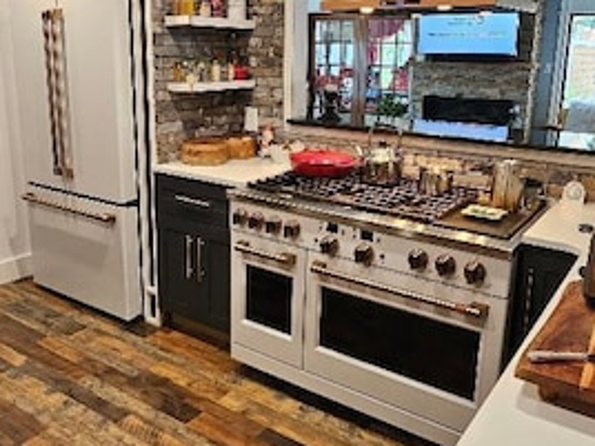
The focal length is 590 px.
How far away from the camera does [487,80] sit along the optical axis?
23.2 feet

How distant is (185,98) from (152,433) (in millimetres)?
1757

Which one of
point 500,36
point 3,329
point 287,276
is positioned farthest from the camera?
point 500,36

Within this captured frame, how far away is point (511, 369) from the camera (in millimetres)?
1251

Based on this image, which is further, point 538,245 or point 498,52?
point 498,52

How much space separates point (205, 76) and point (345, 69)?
12.4 ft

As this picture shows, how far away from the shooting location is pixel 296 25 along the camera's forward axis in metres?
3.24

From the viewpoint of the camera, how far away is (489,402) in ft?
3.88

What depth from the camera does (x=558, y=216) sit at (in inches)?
93.7

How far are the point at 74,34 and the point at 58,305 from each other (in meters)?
1.62

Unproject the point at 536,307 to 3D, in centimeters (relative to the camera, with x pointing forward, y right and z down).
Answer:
(214, 84, 28)

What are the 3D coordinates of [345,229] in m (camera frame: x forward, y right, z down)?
(2.39, 0.19, 0.01)

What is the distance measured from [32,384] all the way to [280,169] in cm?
158

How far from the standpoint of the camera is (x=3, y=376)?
9.30ft

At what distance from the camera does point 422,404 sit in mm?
2372

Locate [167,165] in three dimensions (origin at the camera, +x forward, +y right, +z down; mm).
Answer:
(3132, -706, -325)

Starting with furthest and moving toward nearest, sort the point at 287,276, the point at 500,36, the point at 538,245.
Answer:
the point at 500,36 → the point at 287,276 → the point at 538,245

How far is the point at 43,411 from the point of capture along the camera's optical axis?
8.49ft

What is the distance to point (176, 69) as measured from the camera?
313 centimetres

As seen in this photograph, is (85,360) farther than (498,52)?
No

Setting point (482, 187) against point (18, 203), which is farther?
point (18, 203)

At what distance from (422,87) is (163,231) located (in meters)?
5.21

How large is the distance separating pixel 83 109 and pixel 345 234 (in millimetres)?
1655
